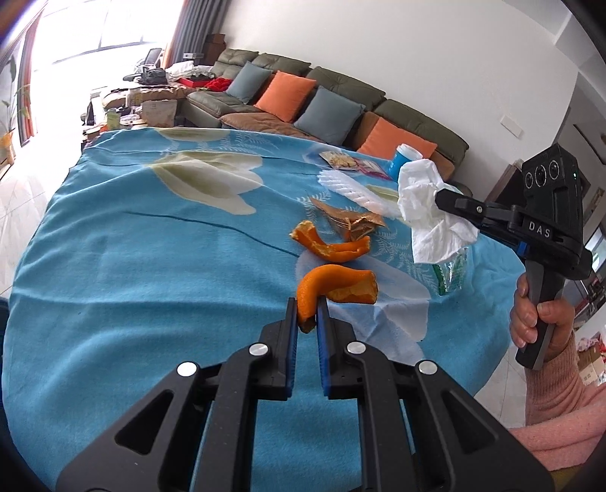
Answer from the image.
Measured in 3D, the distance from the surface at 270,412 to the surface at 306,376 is 1.3 inches.
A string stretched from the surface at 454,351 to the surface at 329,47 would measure 92.4 inches.
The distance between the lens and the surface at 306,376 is 5.0 inches.
